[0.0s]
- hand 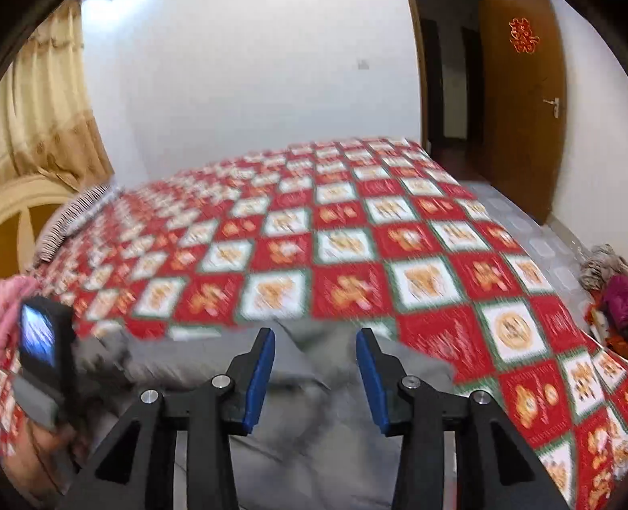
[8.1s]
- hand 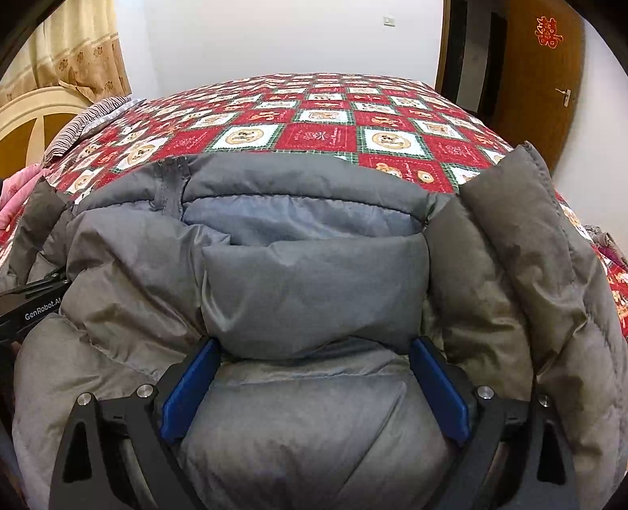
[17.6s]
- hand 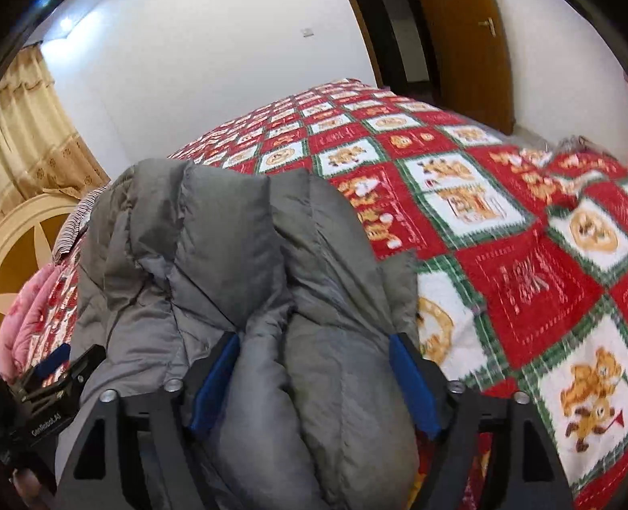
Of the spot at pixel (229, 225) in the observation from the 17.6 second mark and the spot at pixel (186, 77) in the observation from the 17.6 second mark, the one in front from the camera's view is the spot at pixel (229, 225) in the observation from the 17.6 second mark.
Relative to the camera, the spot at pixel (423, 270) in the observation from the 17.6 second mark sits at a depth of 15.1 cm.
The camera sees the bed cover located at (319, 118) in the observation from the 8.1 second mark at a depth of 34.2 cm.
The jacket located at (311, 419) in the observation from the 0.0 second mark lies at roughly 15.3 cm from the camera.
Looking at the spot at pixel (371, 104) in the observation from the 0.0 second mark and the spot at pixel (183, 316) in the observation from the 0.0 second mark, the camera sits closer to the spot at pixel (183, 316) in the observation from the 0.0 second mark.
